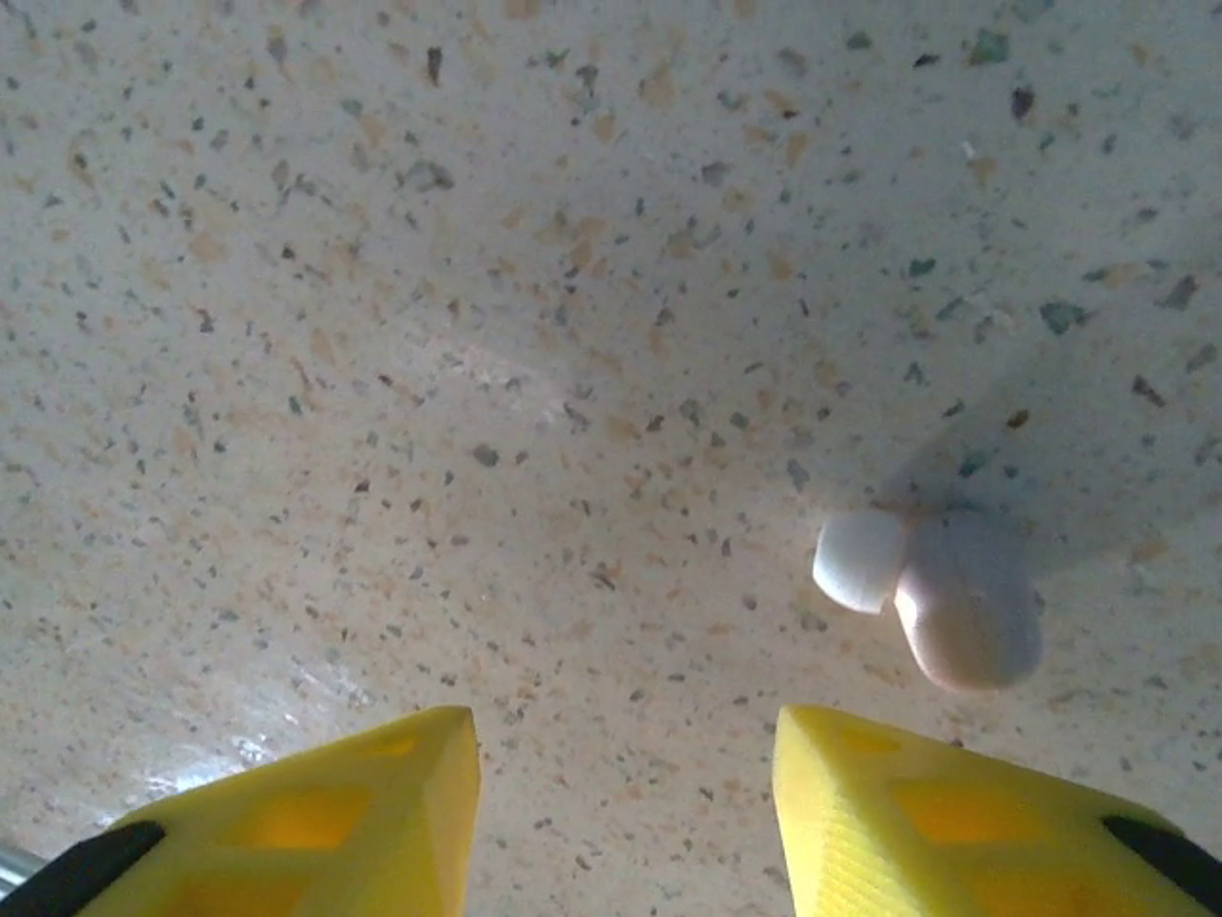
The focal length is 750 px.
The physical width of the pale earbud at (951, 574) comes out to 2.3 cm.
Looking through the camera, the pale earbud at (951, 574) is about 8.9 cm away.
